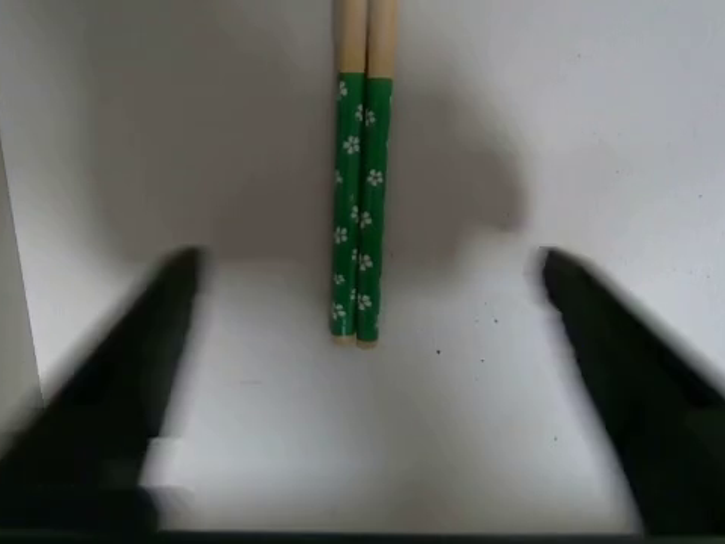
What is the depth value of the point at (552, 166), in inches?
about 6.0 inches
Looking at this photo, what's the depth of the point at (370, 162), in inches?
about 5.7 inches
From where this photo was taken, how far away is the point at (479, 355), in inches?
about 6.8 inches
